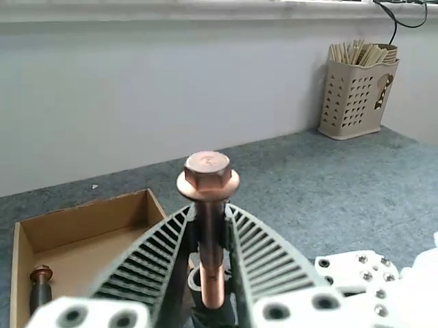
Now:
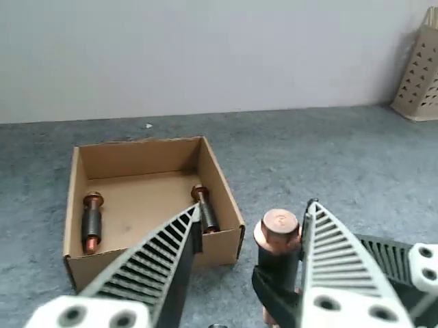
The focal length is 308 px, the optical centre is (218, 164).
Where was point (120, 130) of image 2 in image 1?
[64, 196]
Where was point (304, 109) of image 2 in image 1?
[242, 145]
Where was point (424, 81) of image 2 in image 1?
[340, 106]
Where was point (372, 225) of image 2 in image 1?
[316, 241]
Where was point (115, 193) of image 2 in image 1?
[64, 262]
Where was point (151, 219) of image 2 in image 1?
hidden
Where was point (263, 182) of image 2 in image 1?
hidden
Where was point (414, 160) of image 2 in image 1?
[344, 175]
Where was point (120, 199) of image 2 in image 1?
[71, 267]
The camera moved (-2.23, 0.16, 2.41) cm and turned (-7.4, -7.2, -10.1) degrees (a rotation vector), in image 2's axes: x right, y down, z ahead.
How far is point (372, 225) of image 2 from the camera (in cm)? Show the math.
Same point in image 1: (316, 241)
Lens distortion: small
Without the rotation = (316, 241) rotated by (7.4, 7.2, 10.1) degrees = (345, 222)
Shift in x = 345 - 372 = -27 px
Pixels from centre = 345 - 218 = 127 px
Depth = (focal length × move right - pixels from centre × move ahead) / shift = (308 × (-2.23) - 127 × 2.41) / (-27) = (-686.84 - 306.07) / (-27) = -992.91 / (-27) = 36.8 cm
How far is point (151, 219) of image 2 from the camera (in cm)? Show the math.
Same point in image 1: hidden, so can't triangulate
Depth ≈ 33.9 cm
